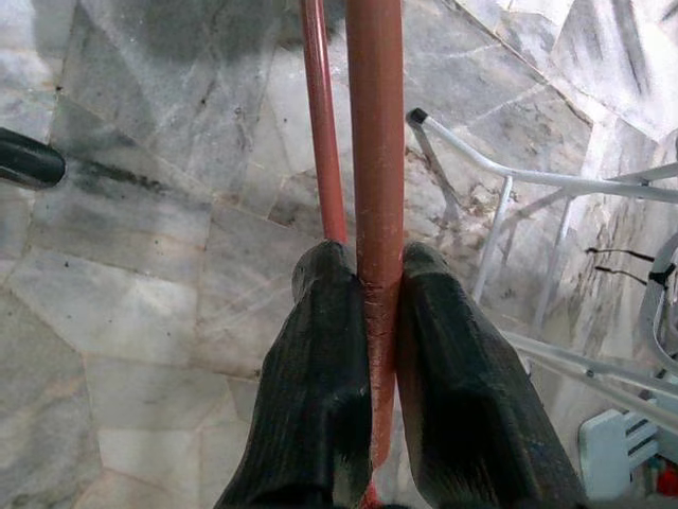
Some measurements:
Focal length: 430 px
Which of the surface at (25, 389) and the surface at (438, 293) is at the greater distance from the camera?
surface at (25, 389)
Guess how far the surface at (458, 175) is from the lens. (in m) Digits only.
1.038
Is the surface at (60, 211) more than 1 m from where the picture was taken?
No
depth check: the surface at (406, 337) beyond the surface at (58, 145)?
No
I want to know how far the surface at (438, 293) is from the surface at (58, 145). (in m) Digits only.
0.775
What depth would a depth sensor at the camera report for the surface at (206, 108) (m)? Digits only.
0.763
